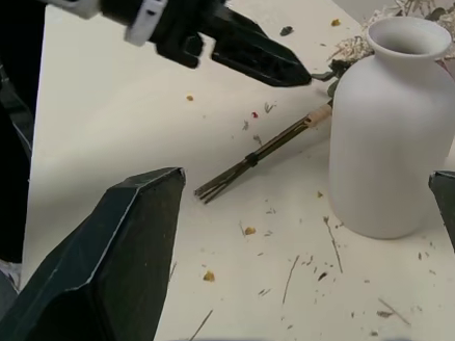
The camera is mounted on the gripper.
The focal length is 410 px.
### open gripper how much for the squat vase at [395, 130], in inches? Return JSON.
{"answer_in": 2.9}

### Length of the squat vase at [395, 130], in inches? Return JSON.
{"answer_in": 5.8}

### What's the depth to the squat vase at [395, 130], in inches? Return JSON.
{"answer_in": 9.0}

